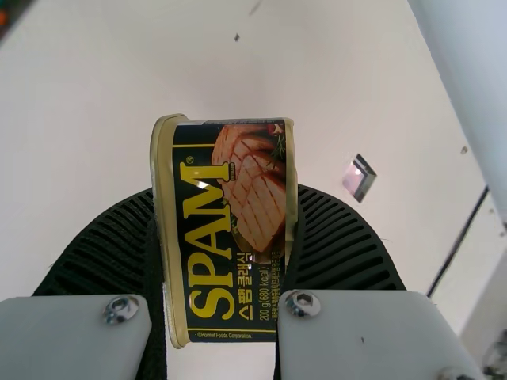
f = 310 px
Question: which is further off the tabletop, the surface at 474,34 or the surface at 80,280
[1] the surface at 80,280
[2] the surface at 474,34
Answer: [1]

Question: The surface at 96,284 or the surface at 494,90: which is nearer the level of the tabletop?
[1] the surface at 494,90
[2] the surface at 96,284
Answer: [1]

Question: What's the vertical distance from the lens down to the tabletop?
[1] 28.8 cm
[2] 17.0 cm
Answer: [1]

